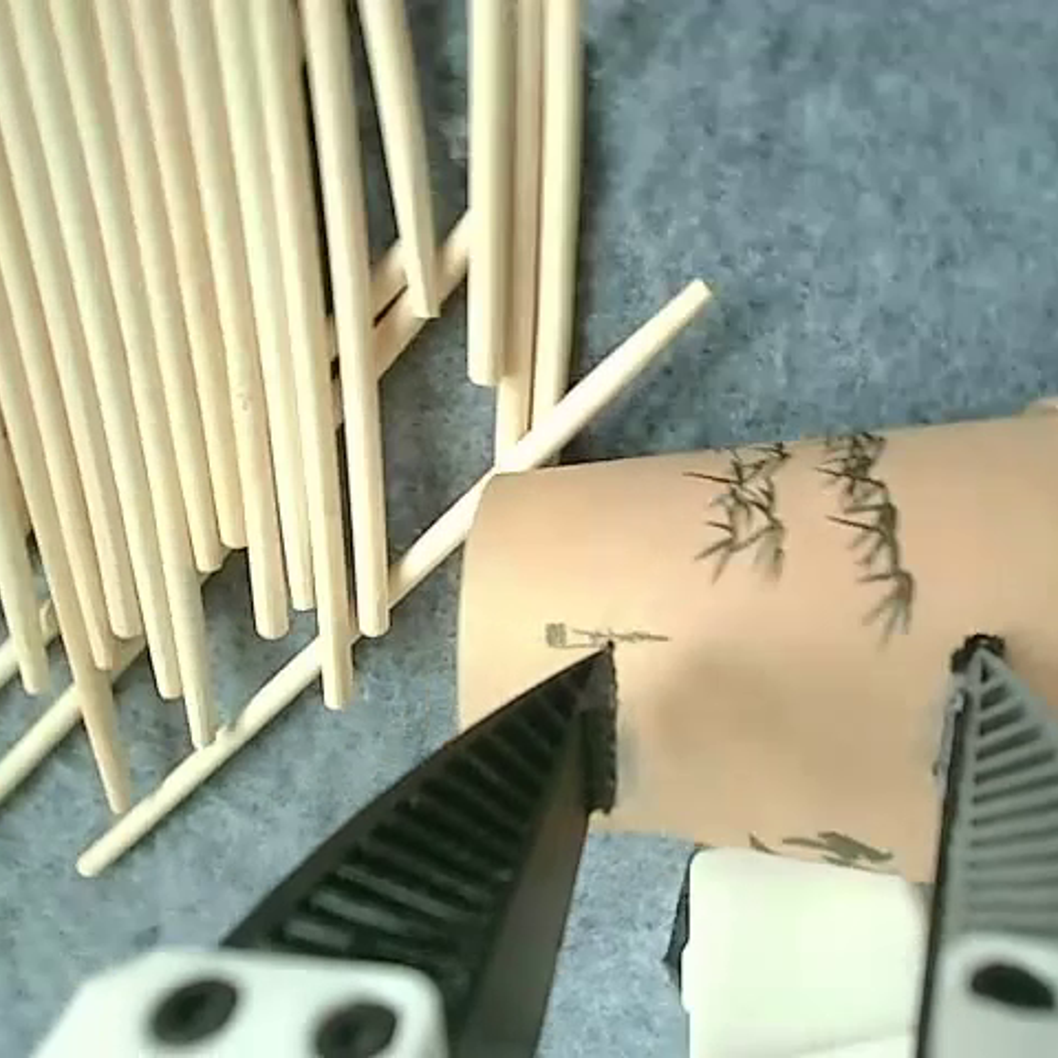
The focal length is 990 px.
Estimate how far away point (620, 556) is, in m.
0.14
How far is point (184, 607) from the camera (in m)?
0.18
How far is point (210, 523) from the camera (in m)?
0.18
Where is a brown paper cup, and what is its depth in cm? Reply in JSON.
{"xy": [783, 594], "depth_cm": 13.8}
